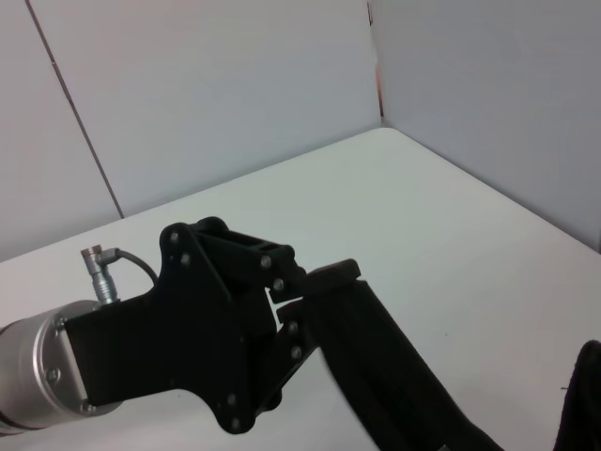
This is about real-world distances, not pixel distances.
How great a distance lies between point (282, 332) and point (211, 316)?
25mm

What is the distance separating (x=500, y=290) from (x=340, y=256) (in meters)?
0.166

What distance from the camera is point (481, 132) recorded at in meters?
0.647

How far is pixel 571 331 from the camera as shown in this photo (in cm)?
46.7

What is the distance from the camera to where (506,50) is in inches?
21.77

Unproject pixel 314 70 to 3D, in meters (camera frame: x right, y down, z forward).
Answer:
(0.010, -0.214, 0.784)

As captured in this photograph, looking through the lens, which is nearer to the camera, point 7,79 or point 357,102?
point 7,79

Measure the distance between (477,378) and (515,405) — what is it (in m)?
0.035

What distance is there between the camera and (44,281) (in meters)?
0.667

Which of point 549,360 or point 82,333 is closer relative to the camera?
point 82,333

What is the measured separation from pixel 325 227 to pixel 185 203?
215 mm

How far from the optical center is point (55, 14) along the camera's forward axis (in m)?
0.617

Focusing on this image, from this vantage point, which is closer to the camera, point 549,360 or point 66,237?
point 549,360

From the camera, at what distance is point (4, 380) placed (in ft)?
0.731

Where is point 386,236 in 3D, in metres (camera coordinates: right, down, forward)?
(0.087, 0.010, 0.621)

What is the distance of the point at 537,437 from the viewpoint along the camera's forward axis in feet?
1.296

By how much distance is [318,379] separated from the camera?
1.541 ft
